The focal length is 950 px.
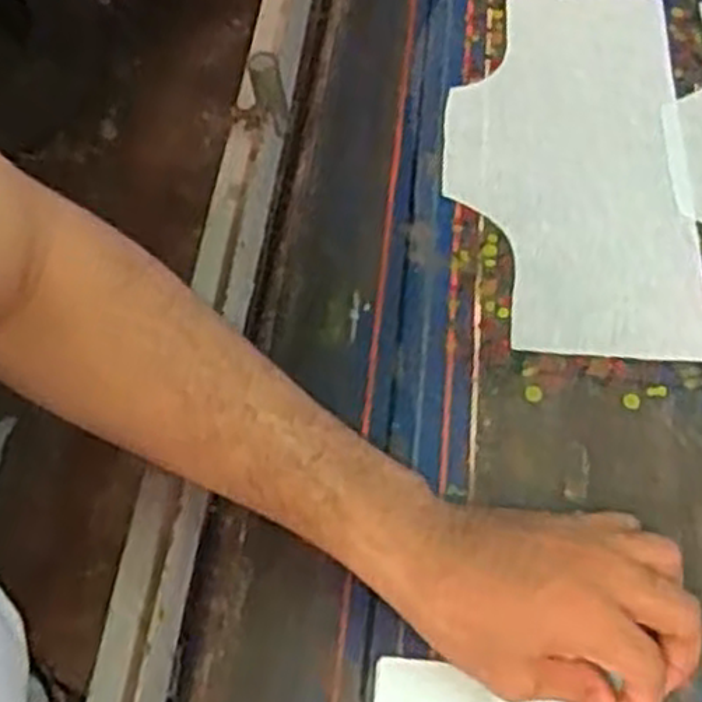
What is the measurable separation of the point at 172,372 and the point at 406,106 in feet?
1.068

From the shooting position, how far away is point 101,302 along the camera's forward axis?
424 mm

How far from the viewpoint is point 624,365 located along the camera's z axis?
572 mm

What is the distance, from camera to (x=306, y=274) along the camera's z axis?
0.618 m

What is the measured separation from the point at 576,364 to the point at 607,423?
0.040m

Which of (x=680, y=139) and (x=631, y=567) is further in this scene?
(x=680, y=139)

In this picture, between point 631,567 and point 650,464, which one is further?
point 650,464

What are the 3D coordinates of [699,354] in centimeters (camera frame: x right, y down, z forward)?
(21.1, 0.0, 57.5)

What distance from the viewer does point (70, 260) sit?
417 mm

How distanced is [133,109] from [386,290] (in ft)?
5.173

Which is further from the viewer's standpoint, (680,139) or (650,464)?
(680,139)

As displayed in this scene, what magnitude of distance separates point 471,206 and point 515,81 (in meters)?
0.126

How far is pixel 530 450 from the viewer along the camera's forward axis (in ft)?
1.804

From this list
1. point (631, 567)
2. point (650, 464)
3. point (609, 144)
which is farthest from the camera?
point (609, 144)

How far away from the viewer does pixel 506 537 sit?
0.462 meters

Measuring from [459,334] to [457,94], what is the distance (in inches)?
7.60

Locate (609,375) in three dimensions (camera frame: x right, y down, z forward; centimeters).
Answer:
(15.4, 1.2, 57.0)

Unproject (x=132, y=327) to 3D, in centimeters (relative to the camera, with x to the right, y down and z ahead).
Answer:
(-9.7, -1.2, 43.2)

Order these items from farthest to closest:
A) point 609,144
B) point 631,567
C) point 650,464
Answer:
point 609,144, point 650,464, point 631,567

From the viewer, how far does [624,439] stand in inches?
21.65

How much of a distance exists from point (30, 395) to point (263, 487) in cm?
11.7

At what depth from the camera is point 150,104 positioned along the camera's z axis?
1.999 meters

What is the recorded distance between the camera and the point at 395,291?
23.47 inches
